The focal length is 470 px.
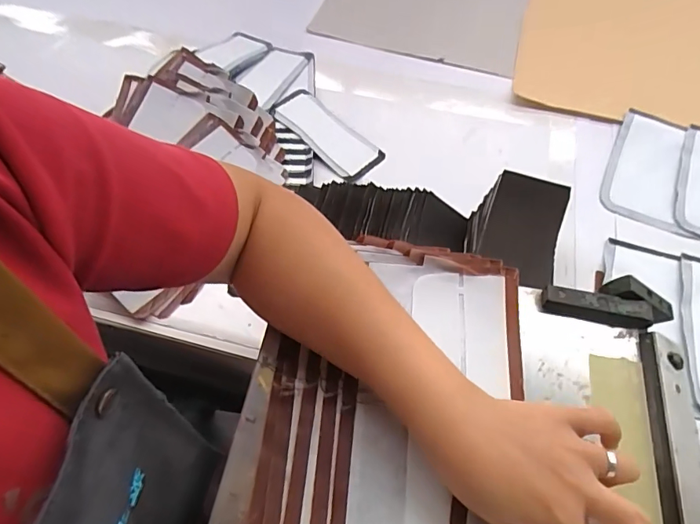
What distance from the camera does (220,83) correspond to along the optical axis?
0.621 metres

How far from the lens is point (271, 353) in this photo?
13.72 inches

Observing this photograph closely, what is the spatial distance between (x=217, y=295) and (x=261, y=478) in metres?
0.254

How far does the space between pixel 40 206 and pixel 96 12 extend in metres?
1.010

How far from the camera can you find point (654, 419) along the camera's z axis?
0.326m

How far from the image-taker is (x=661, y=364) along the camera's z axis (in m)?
0.338

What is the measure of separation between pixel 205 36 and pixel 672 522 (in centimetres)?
97.0

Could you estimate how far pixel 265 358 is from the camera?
34.8cm

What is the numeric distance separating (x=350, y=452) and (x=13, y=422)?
186mm

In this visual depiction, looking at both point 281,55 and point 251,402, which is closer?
point 251,402

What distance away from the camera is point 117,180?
22.9 cm

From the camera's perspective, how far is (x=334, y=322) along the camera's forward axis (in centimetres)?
30.4

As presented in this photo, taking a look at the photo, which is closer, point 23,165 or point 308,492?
point 23,165

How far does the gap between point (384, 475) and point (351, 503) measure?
0.026m

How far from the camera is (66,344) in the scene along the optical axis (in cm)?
21.0

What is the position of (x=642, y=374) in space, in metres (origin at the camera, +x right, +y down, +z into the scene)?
(0.218, 0.084, 0.348)

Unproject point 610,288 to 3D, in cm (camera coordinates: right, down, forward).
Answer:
(20.8, 2.1, 37.2)

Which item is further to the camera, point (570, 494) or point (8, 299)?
point (570, 494)

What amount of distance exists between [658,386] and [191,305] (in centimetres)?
43.3

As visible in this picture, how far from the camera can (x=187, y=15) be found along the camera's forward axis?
2.954 ft

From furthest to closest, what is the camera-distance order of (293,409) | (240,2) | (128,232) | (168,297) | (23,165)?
1. (240,2)
2. (168,297)
3. (293,409)
4. (128,232)
5. (23,165)

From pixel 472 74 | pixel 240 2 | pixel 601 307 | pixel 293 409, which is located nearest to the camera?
pixel 293 409

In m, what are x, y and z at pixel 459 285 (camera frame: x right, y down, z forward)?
(0.086, 0.018, 0.367)
